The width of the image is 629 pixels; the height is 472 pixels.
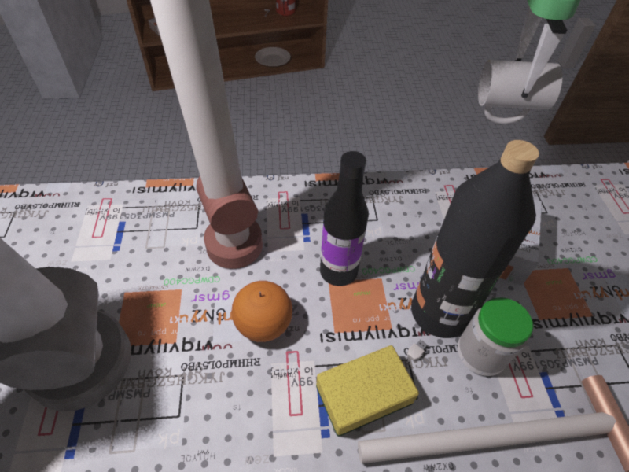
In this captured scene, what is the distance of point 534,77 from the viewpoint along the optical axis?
2.212 feet

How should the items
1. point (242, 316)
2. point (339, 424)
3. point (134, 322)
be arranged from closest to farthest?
point (339, 424)
point (242, 316)
point (134, 322)

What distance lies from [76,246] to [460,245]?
1.919ft

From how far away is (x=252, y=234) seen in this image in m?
0.71

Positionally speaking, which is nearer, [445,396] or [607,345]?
[445,396]

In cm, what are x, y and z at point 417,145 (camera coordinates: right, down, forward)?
(42.8, -37.5, 190.6)

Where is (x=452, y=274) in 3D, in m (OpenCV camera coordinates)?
(0.164, 0.046, 0.542)

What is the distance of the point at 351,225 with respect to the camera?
1.930 ft

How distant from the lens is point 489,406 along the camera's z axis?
59.4cm

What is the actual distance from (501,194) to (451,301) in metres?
0.18

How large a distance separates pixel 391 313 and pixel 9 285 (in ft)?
1.55

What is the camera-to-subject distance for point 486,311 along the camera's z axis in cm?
56.4

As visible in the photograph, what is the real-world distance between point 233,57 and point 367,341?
195.8 cm

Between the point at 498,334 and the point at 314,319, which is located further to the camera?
the point at 314,319

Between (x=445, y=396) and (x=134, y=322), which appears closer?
(x=445, y=396)

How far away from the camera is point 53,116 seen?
194.4 cm

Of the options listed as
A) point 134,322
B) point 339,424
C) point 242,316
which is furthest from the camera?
point 134,322

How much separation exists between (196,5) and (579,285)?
0.67m

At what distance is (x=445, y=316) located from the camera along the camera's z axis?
607mm

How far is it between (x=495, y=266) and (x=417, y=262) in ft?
0.73

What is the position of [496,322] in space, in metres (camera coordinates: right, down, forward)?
(0.221, 0.105, 0.555)

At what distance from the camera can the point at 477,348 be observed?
1.901 feet

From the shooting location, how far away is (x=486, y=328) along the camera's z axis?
551 mm
